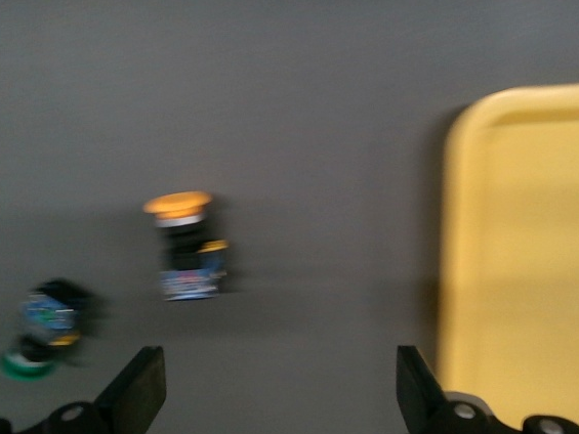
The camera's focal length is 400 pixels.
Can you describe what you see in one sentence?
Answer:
Two small dark objects, one with an orange cap and one with a green cap, lie on a grey surface to the left of a yellow tray, with two black gripper fingers at the bottom edge.
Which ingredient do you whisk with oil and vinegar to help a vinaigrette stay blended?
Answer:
Mustard
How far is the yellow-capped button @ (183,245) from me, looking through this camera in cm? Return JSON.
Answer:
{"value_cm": 29.2}
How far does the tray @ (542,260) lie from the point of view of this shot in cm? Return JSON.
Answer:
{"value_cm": 29.8}
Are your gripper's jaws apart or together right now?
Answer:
Apart, so it's open
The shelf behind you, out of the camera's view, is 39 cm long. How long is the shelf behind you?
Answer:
The shelf behind me is 39 cm long.
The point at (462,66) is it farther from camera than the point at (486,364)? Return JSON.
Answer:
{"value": false}
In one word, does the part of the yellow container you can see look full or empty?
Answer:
Empty
